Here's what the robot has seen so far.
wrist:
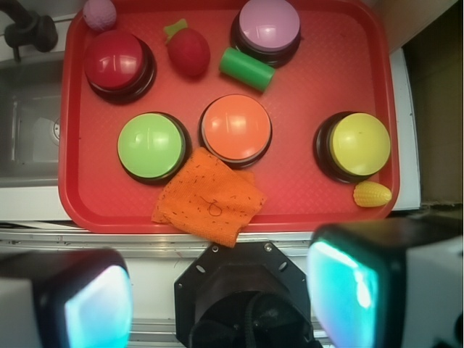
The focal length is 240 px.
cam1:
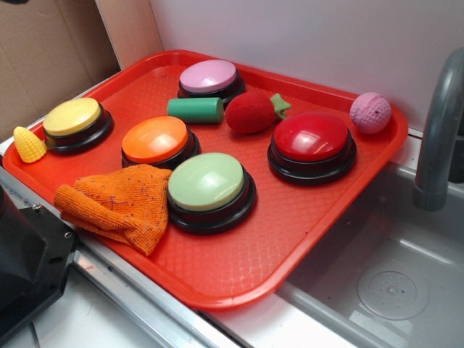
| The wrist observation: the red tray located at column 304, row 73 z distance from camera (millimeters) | 301 |
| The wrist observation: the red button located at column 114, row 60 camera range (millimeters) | 262 |
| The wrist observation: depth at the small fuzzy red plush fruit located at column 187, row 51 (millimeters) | 264 |
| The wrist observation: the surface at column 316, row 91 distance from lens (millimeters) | 300 |
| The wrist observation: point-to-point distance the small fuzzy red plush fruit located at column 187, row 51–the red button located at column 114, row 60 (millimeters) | 84 |
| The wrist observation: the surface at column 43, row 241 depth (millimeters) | 281 |
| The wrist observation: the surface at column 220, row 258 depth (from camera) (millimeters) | 265 |
